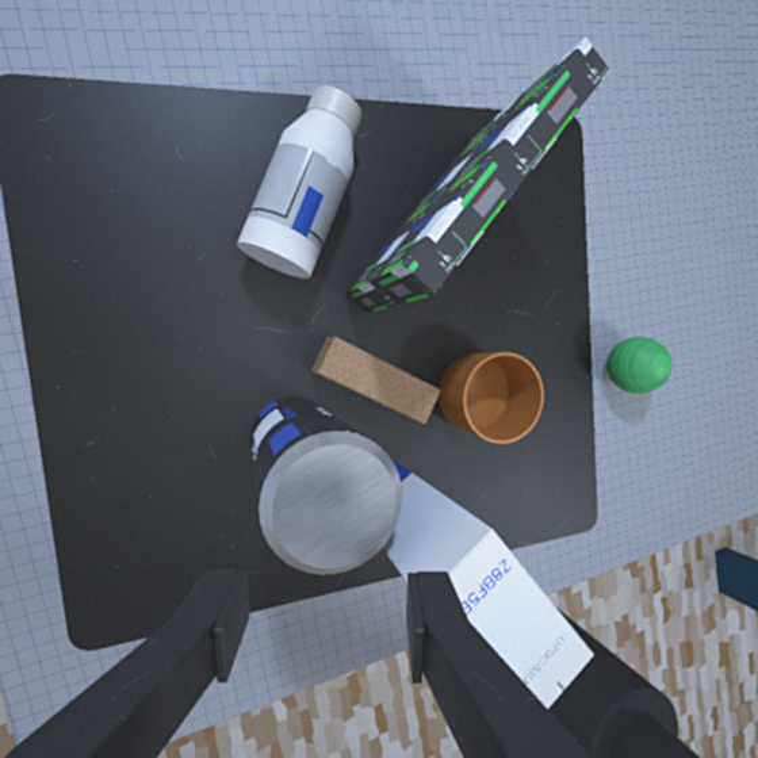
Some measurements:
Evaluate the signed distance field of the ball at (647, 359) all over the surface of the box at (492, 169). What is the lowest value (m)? Approx. 0.16 metres.
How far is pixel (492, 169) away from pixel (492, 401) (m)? Approx. 0.17 metres.
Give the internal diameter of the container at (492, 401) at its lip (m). Approx. 0.05 metres.
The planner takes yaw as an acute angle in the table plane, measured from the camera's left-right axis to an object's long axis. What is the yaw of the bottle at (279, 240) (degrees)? Approx. 68 deg.
